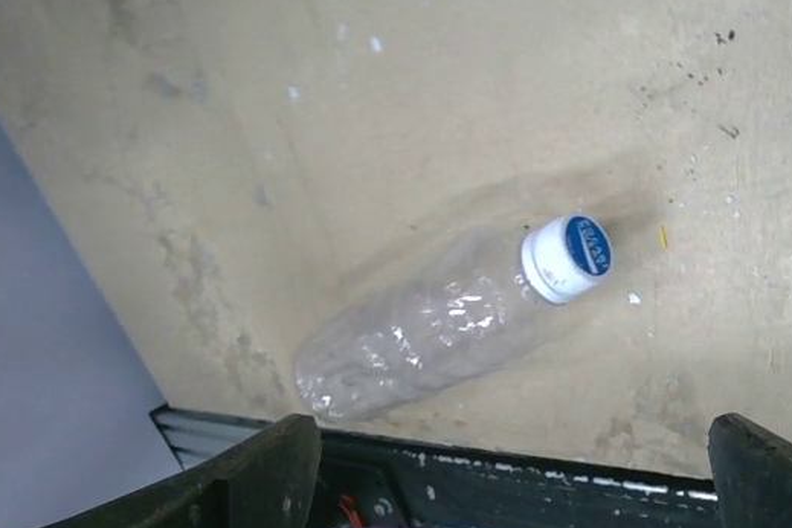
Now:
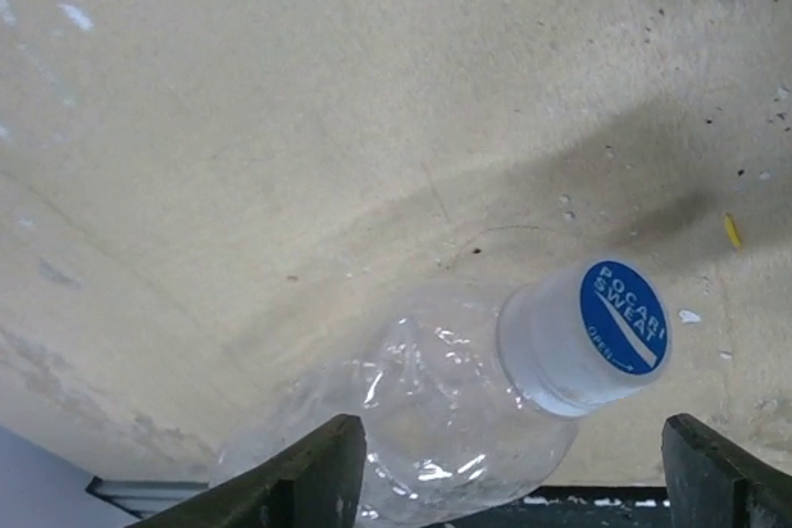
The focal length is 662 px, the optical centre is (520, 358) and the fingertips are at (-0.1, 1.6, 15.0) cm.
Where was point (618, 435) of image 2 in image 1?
[575, 402]
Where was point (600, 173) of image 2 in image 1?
[603, 187]
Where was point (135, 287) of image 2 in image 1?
[307, 216]
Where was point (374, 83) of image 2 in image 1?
[507, 111]
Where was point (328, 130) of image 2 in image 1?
[474, 132]
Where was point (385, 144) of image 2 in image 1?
[499, 147]
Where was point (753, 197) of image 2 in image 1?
[675, 218]
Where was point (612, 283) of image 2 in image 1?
[586, 229]
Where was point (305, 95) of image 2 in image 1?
[470, 110]
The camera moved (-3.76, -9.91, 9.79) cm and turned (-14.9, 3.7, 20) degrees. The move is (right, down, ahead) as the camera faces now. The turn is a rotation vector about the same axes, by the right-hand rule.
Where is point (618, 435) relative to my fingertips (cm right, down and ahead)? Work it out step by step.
Same point in image 1: (575, 402)
Lens distortion: small
Corrected for the turn = (575, 402) rotated by (14.9, -3.7, -20) degrees = (515, 217)
Parallax in y = 217 - 435 = -218 px
Pixels from centre = 217 - 358 = -141 px
Depth = (focal length * move down - pixels from centre * move ahead) / parallax = (662 * (-9.91) - (-141) * 9.79) / (-218) = (-6560.42 - (-1380.39)) / (-218) = -5180.03 / (-218) = 23.8 cm
Right of the camera = (x - centre x) * depth / focal length = (618 - 520) * 23.8 / 662 = 3.5 cm
Down from the camera = (y - centre y) * depth / focal length = (435 - 358) * 23.8 / 662 = 2.8 cm
From the fingertips = (right, down, depth) - fingertips = (3.5, 2.8, 23.8) - (-0.1, 1.6, 15.0) = (3.6, 1.2, 8.8) cm
If I closed now, would that point be between the fingertips? no
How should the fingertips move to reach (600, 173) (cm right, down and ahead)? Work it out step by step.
Same point in image 1: (603, 187)
Lens distortion: small
Corrected for the turn = (603, 187) rotated by (14.9, -3.7, -20) degrees = (465, -24)
Parallax in y = -24 - 173 = -197 px
Pixels from centre = -24 - 358 = -382 px
Depth = (focal length * move down - pixels from centre * move ahead) / parallax = (662 * (-9.91) - (-382) * 9.79) / (-197) = (-6560.42 - (-3739.78)) / (-197) = -2820.64 / (-197) = 14.3 cm
Right of the camera = (x - centre x) * depth / focal length = (600 - 520) * 14.3 / 662 = 1.7 cm
Down from the camera = (y - centre y) * depth / focal length = (173 - 358) * 14.3 / 662 = -4.0 cm
From the fingertips = (right, down, depth) - fingertips = (1.7, -4.0, 14.3) - (-0.1, 1.6, 15.0) = (1.8, -5.6, -0.7) cm
If I closed now, would that point be between the fingertips? no
